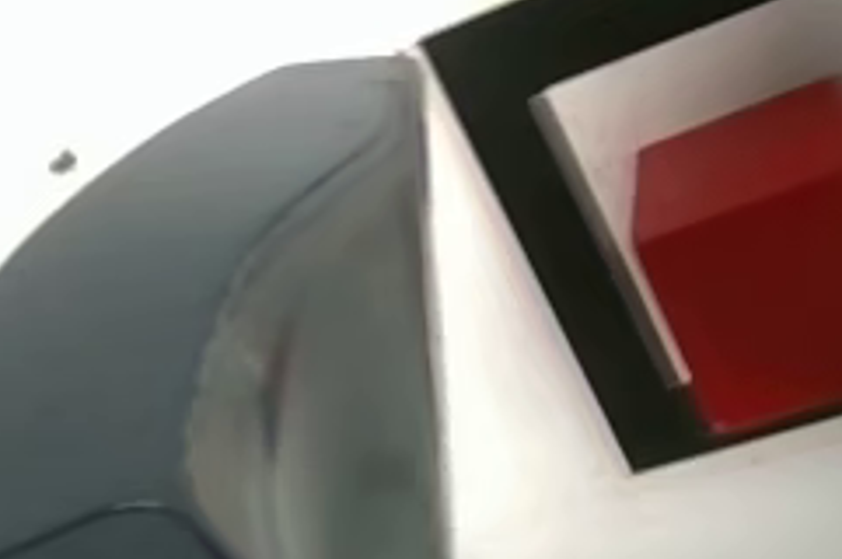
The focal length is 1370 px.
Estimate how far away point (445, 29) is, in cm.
25.6
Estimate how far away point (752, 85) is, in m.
0.250
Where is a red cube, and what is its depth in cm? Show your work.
Location: (784, 284)
Edges: (723, 116), (827, 405)
Apparent span = sqrt((827 - 723)^2 + (405 - 116)^2) = 307 px
Actual span: about 5.4 cm
Distance = focal length * actual span / apparent span = 1370 * 5.4 / 307 = 24.1 cm
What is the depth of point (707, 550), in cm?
29.8
